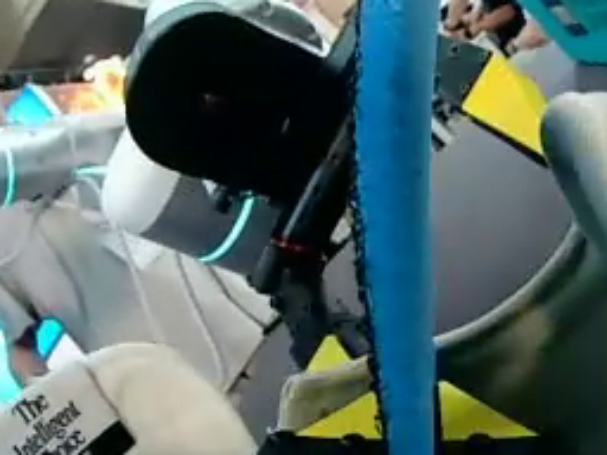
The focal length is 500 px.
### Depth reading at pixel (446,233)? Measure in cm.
48.1

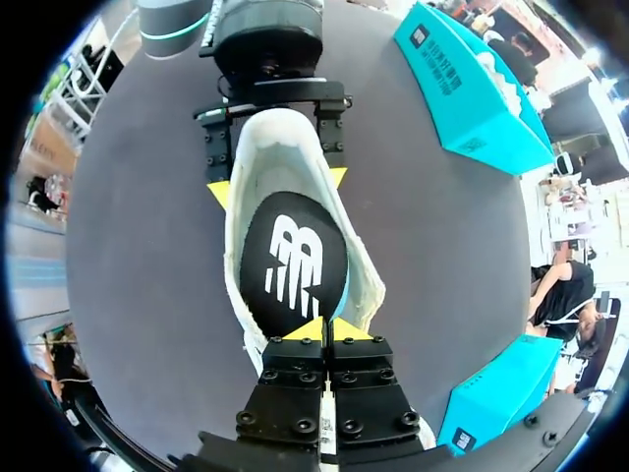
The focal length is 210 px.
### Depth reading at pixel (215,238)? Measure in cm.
18.8

